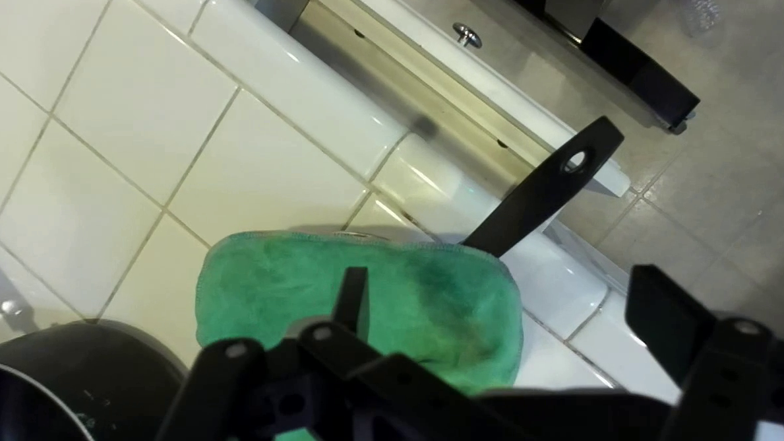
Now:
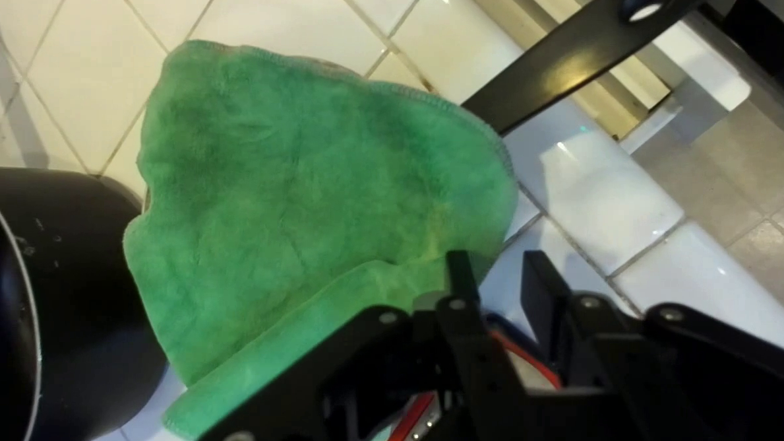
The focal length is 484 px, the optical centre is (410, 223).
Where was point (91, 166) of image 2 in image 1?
[86, 311]
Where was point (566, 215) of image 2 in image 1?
[530, 301]
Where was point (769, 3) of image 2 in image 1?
[612, 20]
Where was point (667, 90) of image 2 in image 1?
hidden
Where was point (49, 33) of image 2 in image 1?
[14, 191]
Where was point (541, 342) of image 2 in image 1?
on the gripper
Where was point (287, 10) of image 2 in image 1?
[273, 163]
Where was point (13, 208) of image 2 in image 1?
[64, 387]
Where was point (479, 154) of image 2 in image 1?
[480, 295]
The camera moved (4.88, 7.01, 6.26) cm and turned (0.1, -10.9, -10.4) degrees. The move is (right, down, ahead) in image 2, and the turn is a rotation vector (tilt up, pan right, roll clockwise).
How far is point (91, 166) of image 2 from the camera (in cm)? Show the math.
In image 1: (86, 311)
Lens distortion: small
Without the rotation = (86, 311) rotated by (-0.1, 10.9, 10.4) degrees = (196, 257)
Parallax in x = 196 - 91 = 105 px
Pixels from centre = 196 - 410 = -214 px
Depth = (focal length · move right - pixels from centre · move ahead) / parallax = (484 · 4.88 - (-214) · 6.26) / 105 = (2361.92 - (-1339.64)) / 105 = 3701.56 / 105 = 35.3 cm
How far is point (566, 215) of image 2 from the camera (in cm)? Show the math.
In image 1: (530, 301)
Lens distortion: small
Without the rotation = (530, 301) rotated by (-0.1, 10.9, 10.4) degrees = (616, 337)
Parallax in y = 337 - 215 = 122 px
Pixels from centre = 337 - 223 = 114 px
Depth = (focal length · move down - pixels from centre · move ahead) / parallax = (484 · 7.01 - 114 · 6.26) / 122 = (3392.84 - 713.64) / 122 = 2679.2 / 122 = 22.0 cm
